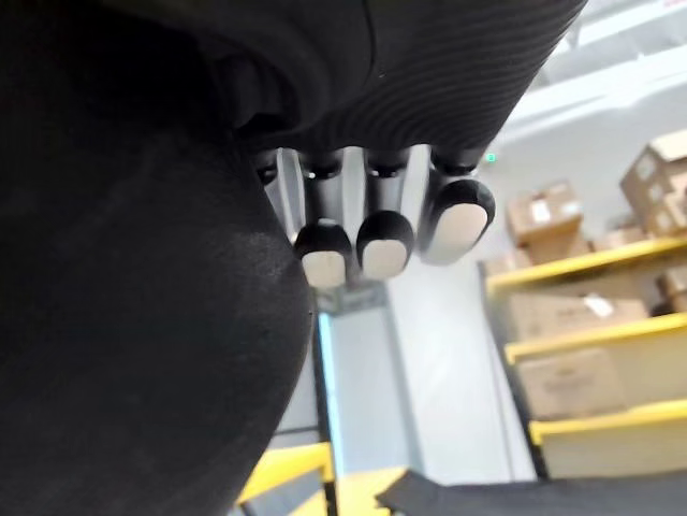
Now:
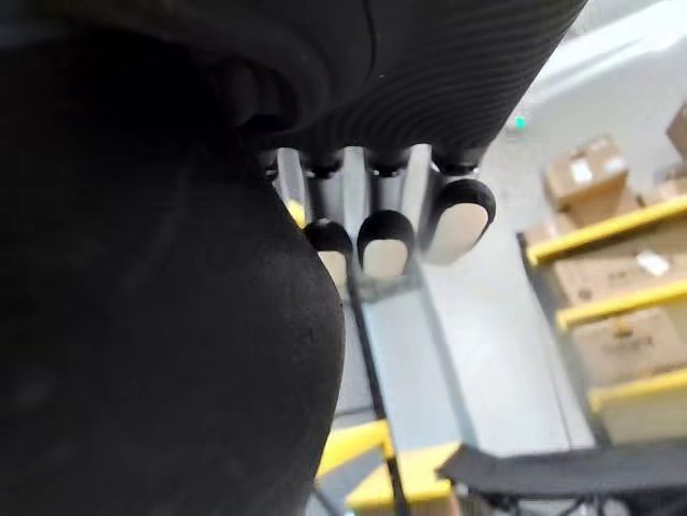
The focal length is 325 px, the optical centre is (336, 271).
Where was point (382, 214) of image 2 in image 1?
on the gripper
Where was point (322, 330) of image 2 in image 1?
on the gripper
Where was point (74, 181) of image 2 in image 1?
on the gripper
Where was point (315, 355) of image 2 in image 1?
on the gripper
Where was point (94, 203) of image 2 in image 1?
on the gripper
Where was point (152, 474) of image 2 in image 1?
on the gripper
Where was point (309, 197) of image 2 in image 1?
on the gripper
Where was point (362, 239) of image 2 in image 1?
on the gripper
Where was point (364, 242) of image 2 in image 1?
on the gripper
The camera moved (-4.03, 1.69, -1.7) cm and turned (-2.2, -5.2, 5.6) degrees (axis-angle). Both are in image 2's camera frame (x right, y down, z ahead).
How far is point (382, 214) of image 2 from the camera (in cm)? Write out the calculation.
Same point in image 1: it moves with the camera, so can't triangulate
Depth: about 11.7 cm
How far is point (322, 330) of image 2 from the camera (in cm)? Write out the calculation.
Same point in image 1: it moves with the camera, so can't triangulate
Depth: about 7.3 cm
